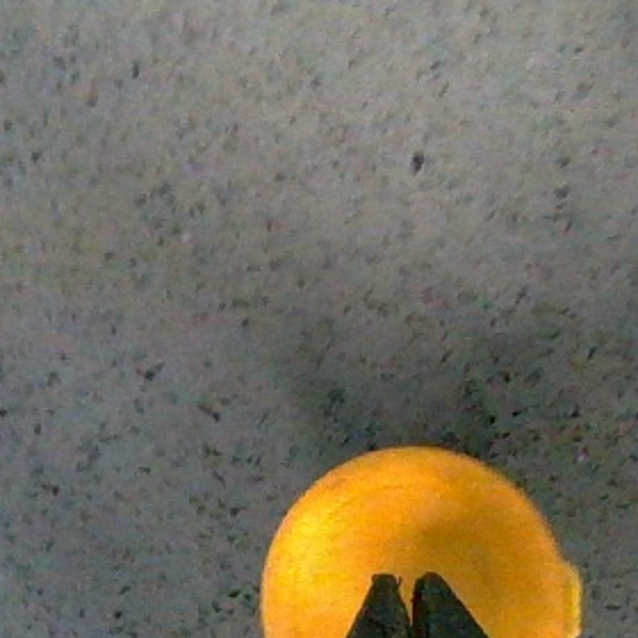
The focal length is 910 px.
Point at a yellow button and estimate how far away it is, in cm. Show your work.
Pixel: (409, 513)
Opposite edges: (263, 582), (567, 565)
Apparent size = √((567 - 263)² + (582 - 565)²) = 304 px
True size ≈ 3.8 cm
Depth = focal length · true size / apparent size = 910 · 3.8 / 304 = 11.4 cm
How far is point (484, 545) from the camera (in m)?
0.11
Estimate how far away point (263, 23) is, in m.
0.21
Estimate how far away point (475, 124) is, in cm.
19.6
